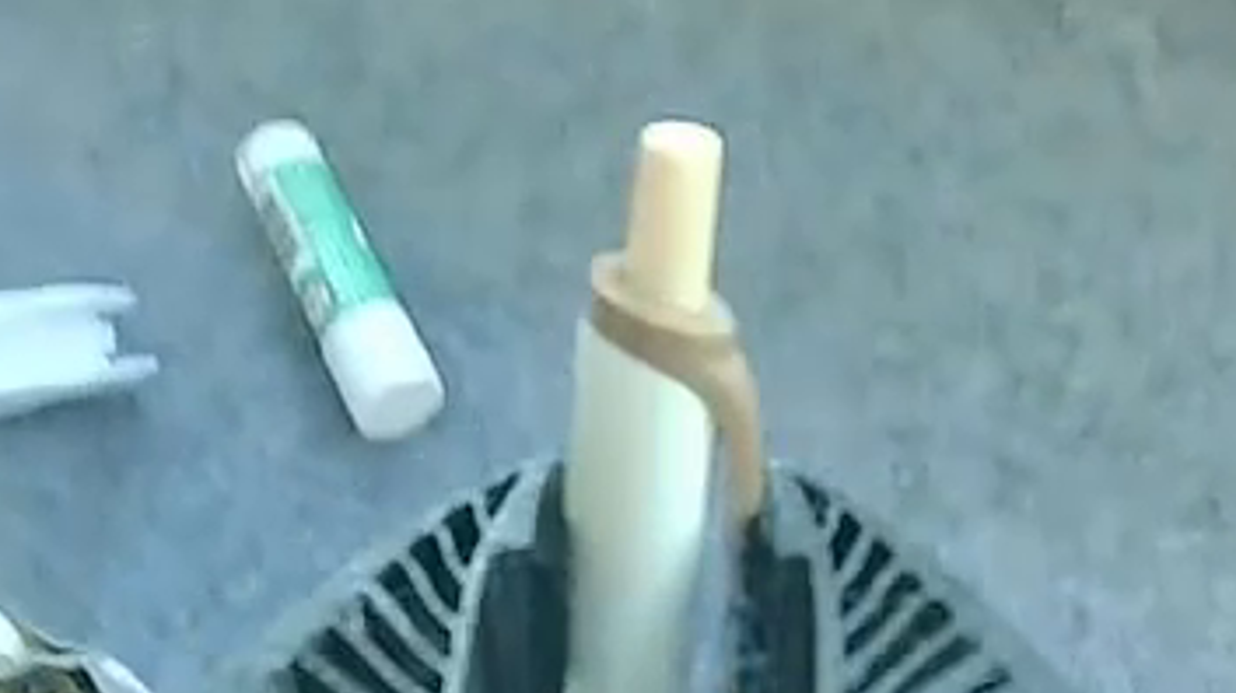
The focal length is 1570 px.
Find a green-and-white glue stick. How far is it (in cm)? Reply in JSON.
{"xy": [379, 365], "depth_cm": 33.4}
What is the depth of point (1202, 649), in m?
0.304
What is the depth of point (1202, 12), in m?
0.410
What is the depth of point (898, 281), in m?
0.362
